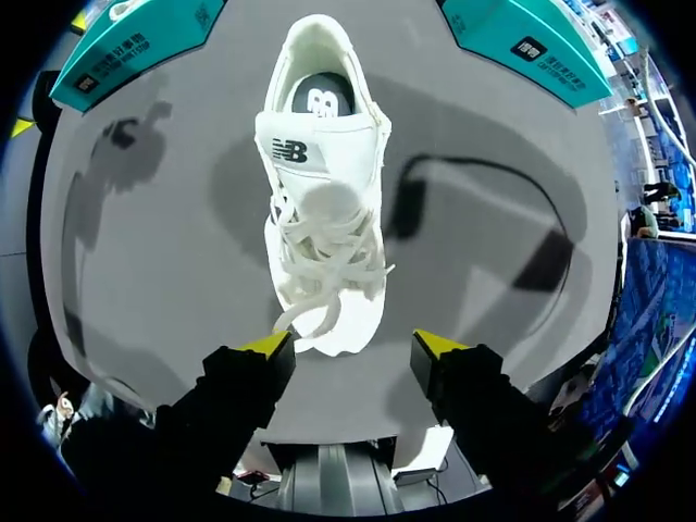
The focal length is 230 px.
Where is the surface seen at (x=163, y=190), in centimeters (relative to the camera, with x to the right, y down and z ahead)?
(-22.8, -7.5, 20.7)

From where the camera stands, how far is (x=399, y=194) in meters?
0.238

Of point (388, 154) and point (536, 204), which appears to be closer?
point (388, 154)

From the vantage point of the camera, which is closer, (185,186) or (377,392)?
(185,186)

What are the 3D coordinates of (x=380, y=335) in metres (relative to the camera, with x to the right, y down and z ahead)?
(0.034, 0.095, 0.250)

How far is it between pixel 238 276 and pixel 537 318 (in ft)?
1.466

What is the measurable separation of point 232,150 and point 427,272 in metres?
0.259

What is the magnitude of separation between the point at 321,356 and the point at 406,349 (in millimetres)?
101

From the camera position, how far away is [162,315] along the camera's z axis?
0.719 feet

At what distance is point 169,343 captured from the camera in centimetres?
22.3

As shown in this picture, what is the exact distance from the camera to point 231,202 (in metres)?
0.220

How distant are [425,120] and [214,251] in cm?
28.6

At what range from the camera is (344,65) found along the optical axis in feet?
0.444

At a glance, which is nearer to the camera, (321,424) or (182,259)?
(182,259)

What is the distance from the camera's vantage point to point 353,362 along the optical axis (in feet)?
0.820

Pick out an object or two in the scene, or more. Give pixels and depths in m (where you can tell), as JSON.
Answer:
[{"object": "table", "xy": [185, 305], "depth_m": 0.222}, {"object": "tongue", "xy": [298, 146]}, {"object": "dark insole", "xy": [321, 98], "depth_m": 0.179}, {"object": "shoe", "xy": [321, 219]}]

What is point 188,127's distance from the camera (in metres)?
0.203

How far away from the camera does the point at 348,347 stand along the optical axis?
189 millimetres
